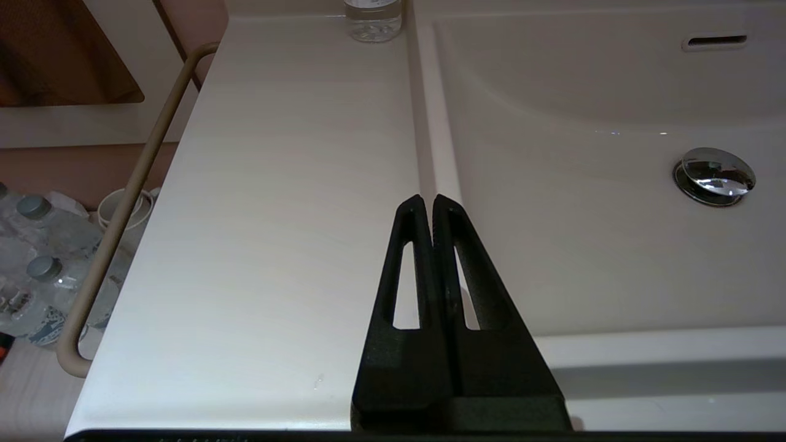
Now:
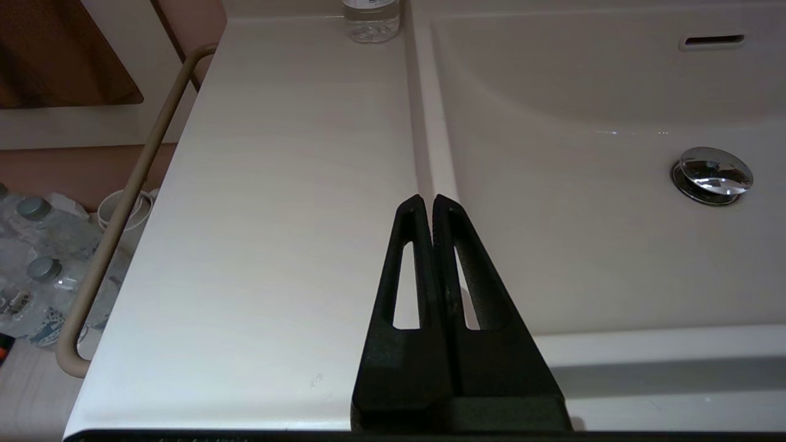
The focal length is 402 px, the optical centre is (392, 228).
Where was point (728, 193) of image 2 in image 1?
[730, 193]
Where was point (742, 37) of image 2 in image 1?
[744, 37]
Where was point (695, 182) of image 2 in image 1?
[697, 182]
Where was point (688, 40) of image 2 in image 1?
[691, 41]
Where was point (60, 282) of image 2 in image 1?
[60, 281]
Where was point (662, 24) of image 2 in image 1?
[665, 25]
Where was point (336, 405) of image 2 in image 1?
[337, 405]
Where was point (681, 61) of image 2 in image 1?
[683, 62]
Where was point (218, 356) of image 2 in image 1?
[220, 357]
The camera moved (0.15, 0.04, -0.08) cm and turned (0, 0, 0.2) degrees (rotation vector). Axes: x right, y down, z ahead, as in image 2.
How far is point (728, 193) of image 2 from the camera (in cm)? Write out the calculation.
In image 1: (730, 193)
Lens distortion: small
Without the rotation = (730, 193) rotated by (0, 0, -0.2) degrees = (730, 192)
Disparity in x = 730 − 728 = 2 px, too small to triangulate
Depth ≈ 39.8 cm
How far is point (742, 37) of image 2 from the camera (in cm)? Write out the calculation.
In image 1: (744, 37)
Lens distortion: small
Without the rotation = (744, 37) rotated by (0, 0, -0.2) degrees = (743, 36)
Disparity in x = 743 − 742 = 1 px, too small to triangulate
Depth ≈ 40.4 cm
